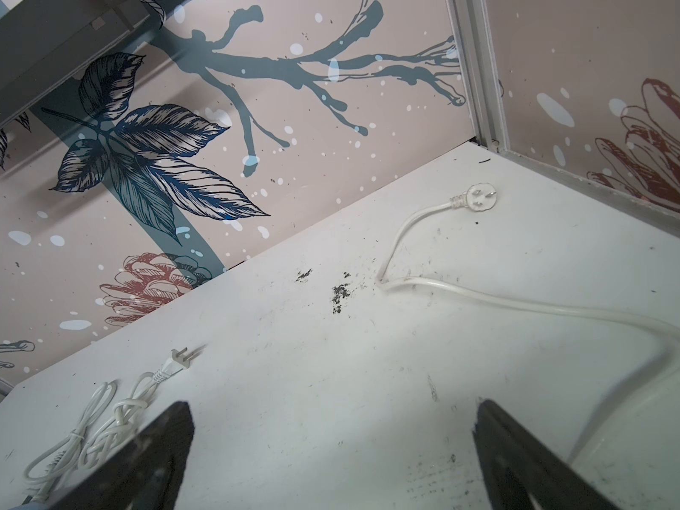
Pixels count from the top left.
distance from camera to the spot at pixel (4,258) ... 54 centimeters
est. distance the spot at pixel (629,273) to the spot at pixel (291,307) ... 34 centimeters
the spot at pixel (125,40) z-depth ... 42 centimeters
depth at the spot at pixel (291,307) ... 39 centimeters
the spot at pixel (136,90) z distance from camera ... 45 centimeters
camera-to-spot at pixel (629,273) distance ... 23 centimeters
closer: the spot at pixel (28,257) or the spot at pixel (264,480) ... the spot at pixel (264,480)
